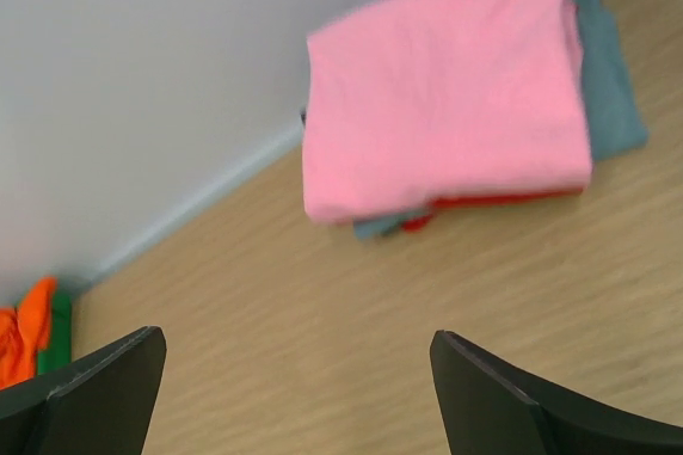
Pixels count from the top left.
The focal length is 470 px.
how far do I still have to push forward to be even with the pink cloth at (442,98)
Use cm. 27.4 centimetres.
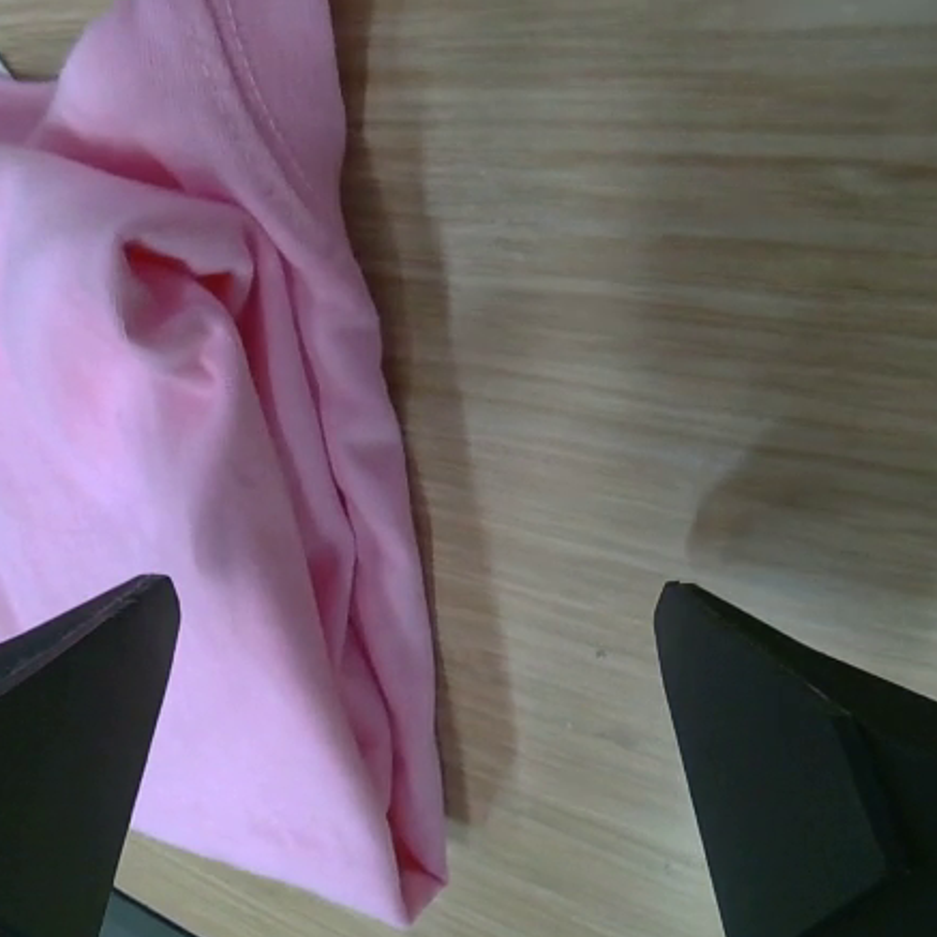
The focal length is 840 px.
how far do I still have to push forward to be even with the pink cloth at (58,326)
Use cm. 4.3 centimetres.
